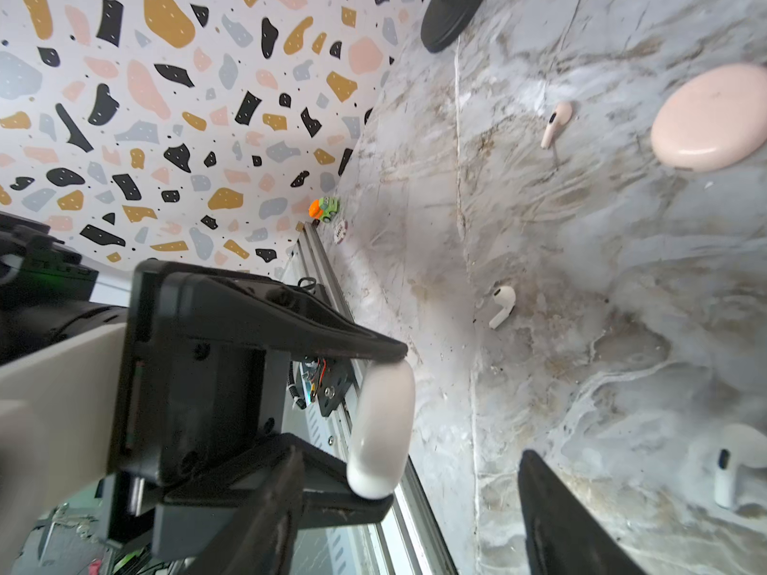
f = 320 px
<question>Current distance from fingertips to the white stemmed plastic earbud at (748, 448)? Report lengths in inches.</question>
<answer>5.8 inches, roughly.</answer>
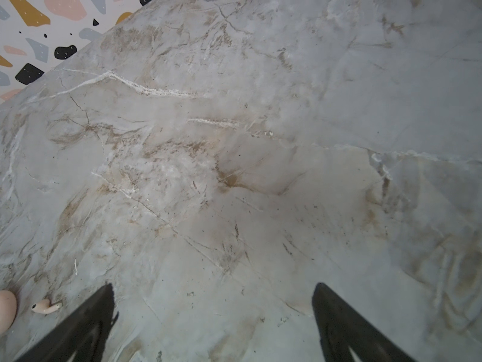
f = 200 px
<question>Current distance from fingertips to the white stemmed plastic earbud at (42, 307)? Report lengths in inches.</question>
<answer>10.4 inches, roughly.</answer>
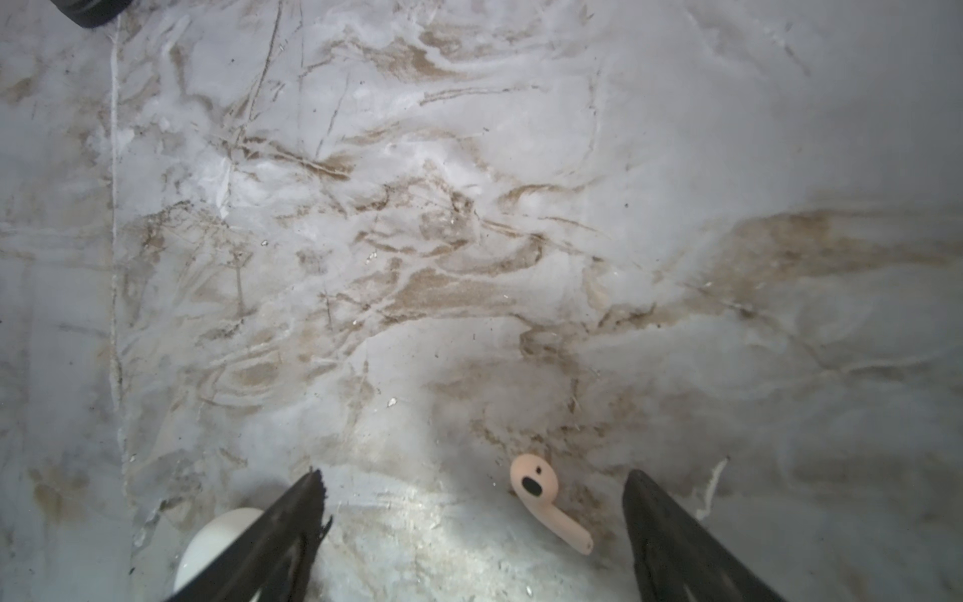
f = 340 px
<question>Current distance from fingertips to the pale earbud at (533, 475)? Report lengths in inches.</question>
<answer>1.2 inches, roughly.</answer>
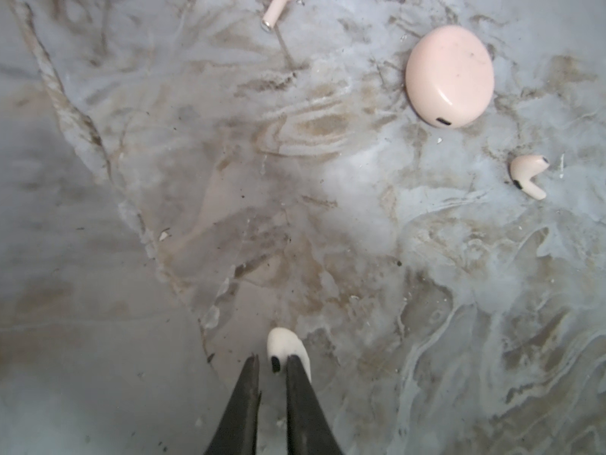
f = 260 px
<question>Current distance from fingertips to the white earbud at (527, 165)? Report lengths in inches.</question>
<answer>7.2 inches, roughly.</answer>
